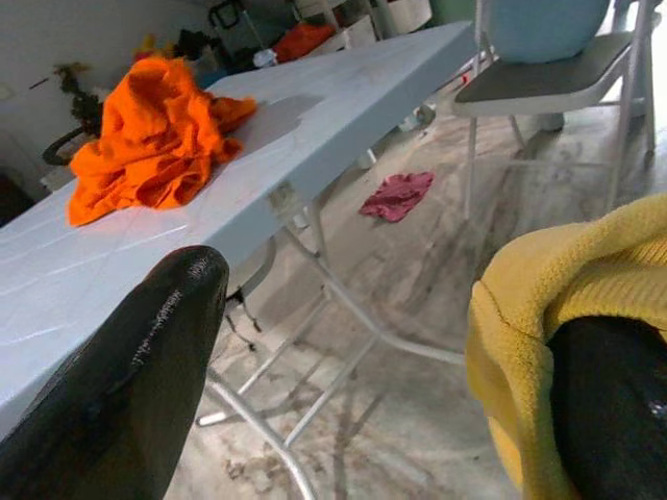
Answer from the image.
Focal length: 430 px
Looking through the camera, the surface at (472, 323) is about 3.8 inches away.
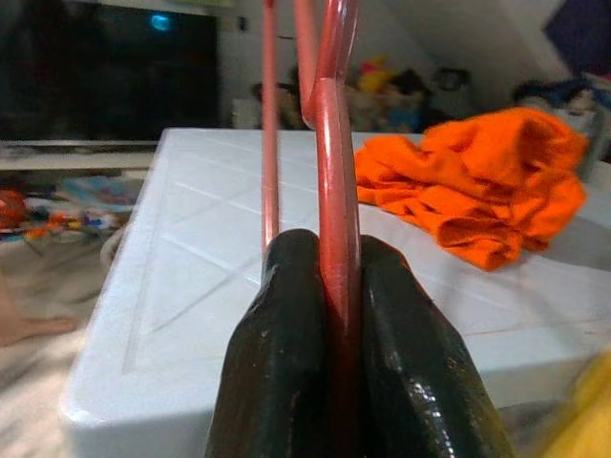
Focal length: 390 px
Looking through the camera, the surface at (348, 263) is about 2.9 inches away.
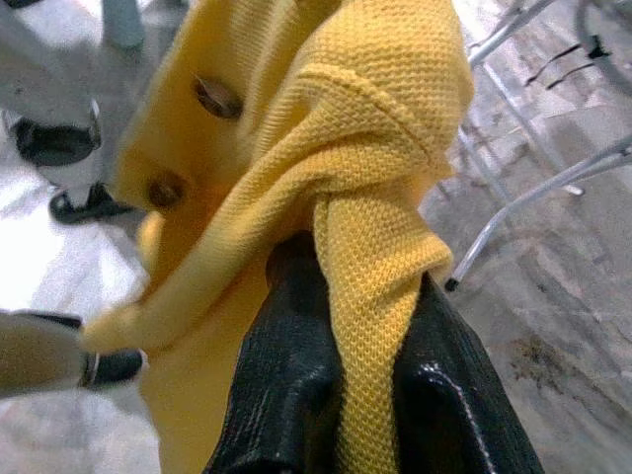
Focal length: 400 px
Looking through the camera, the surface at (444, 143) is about 2.6 inches away.
